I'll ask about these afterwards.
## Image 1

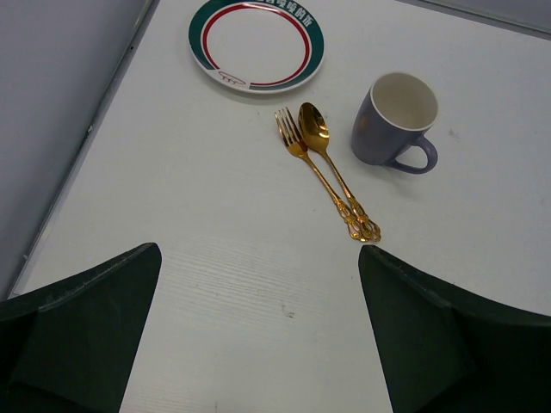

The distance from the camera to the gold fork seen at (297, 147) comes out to 44.4 centimetres.
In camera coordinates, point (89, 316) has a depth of 9.0 centimetres.
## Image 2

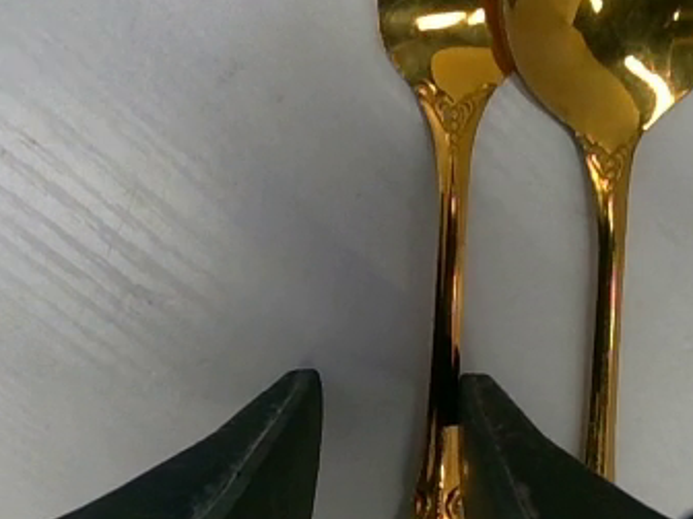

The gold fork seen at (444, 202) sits 14.2 centimetres from the camera.
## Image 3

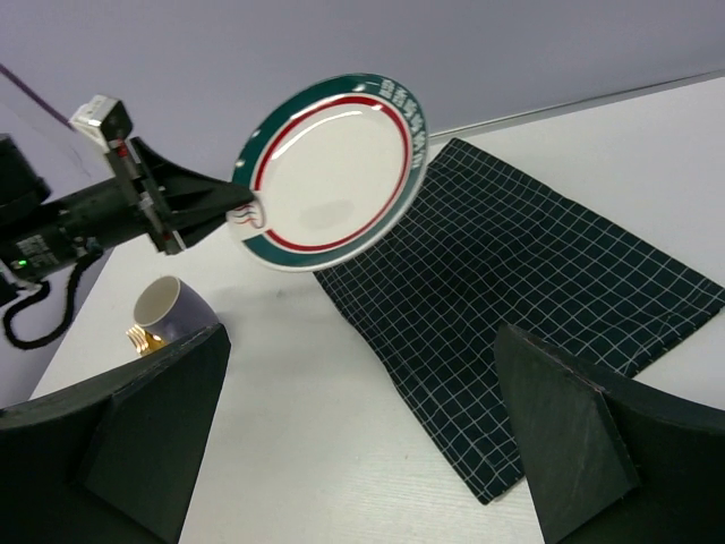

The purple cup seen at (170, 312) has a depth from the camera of 57.6 centimetres.
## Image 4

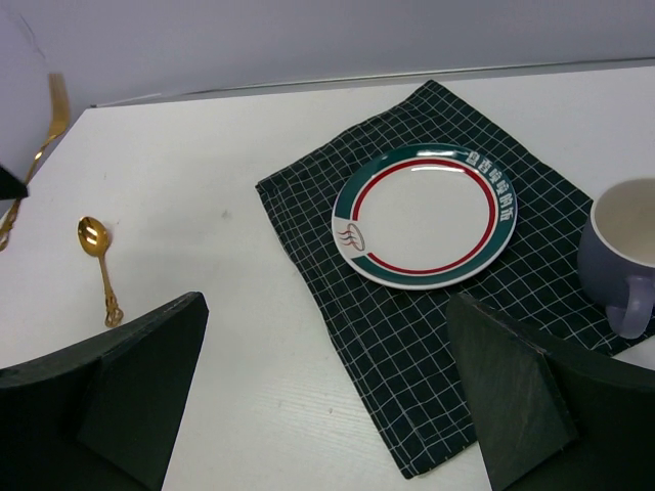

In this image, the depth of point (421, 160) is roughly 49.6 centimetres.
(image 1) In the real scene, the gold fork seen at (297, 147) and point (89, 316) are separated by 38.1 centimetres, point to point.
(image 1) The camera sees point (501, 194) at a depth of 46.1 centimetres.
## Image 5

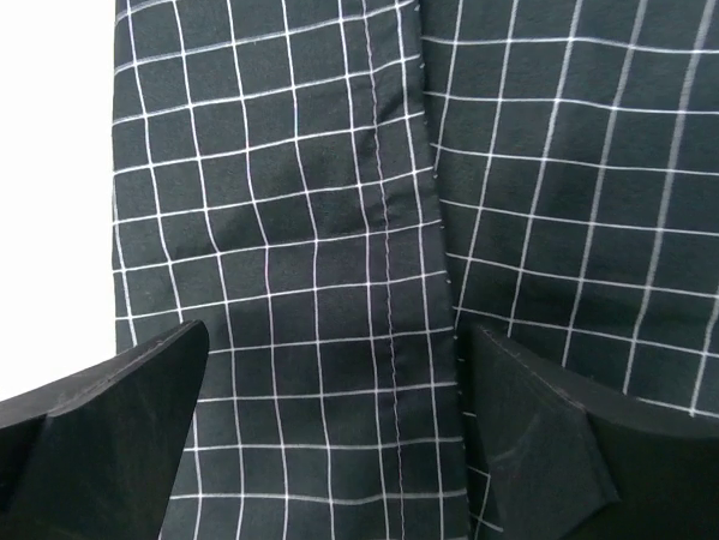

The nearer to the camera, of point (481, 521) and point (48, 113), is point (481, 521).
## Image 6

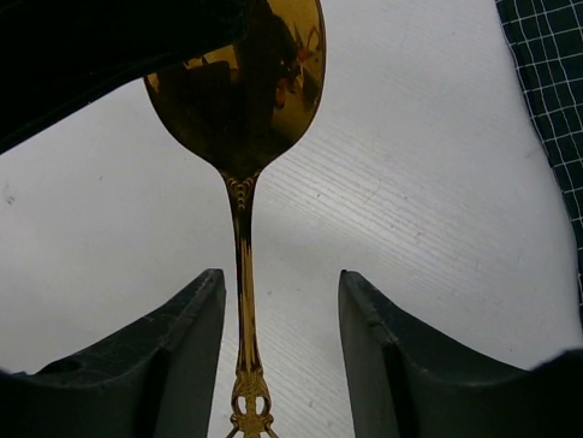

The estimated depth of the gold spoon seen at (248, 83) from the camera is 11.0 centimetres.
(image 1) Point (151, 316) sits 35.8 centimetres from the camera.
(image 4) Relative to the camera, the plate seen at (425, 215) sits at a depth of 45.6 centimetres.
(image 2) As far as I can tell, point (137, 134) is 13.8 centimetres from the camera.
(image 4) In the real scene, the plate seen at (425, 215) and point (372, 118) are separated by 19.5 centimetres, point to point.
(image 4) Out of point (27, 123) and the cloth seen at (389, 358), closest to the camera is the cloth seen at (389, 358).
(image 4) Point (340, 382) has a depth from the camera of 38.9 centimetres.
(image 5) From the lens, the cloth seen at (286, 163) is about 14.7 centimetres away.
